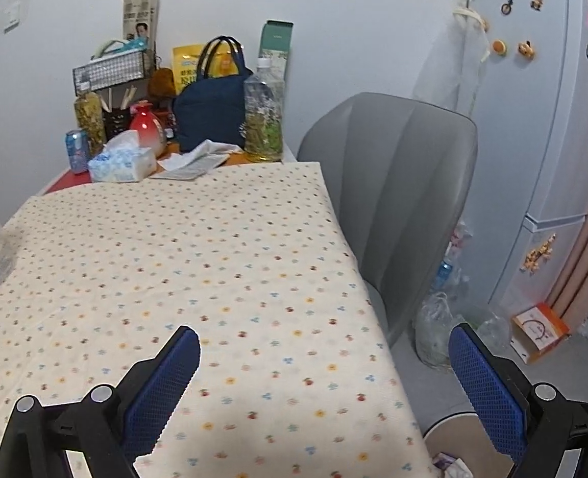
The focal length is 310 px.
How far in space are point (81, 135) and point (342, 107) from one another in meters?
0.698

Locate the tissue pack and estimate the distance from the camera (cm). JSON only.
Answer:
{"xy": [123, 163], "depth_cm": 57.0}

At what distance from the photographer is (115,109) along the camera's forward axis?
2.568 ft

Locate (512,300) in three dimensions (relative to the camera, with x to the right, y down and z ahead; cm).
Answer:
(85.8, 24.6, 100.6)

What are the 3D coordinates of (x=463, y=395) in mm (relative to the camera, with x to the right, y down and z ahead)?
(597, 568, 909)

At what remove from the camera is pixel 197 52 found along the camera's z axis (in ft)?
2.444

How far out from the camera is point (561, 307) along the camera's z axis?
3.383 feet

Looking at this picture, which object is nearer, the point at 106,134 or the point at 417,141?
the point at 417,141

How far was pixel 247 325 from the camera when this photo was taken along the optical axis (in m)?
0.303

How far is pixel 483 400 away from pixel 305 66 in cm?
110.0

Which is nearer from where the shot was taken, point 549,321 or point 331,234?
point 331,234

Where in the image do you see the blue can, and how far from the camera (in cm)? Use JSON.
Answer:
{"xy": [77, 150], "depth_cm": 64.4}

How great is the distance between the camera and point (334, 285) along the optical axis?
35.2 cm

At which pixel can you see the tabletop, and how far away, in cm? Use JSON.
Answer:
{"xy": [200, 270], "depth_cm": 37.1}

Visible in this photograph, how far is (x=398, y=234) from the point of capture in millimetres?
696

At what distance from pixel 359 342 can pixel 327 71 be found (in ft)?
3.221

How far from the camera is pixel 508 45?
724mm

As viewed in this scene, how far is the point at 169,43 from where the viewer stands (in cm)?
84.3

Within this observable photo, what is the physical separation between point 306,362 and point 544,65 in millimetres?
1043

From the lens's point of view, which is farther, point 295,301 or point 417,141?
point 417,141
